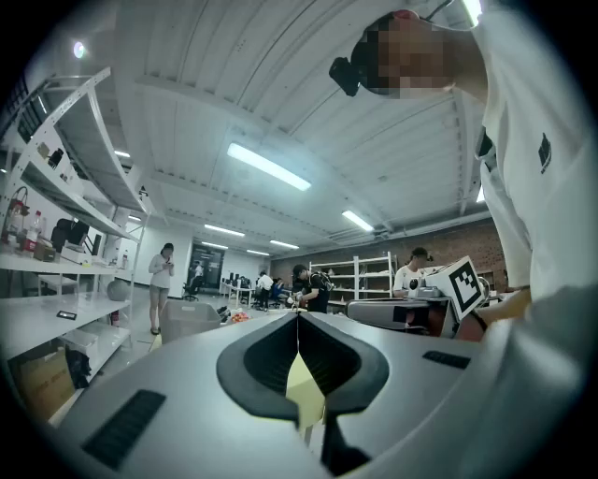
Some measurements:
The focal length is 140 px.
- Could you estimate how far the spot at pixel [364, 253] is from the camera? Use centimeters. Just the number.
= 457.0
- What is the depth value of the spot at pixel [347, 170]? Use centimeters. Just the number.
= 213.9
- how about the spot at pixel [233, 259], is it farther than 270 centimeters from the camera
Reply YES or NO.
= YES
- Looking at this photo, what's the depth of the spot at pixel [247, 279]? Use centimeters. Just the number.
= 526.9
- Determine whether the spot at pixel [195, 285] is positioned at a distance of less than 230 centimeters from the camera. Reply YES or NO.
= NO
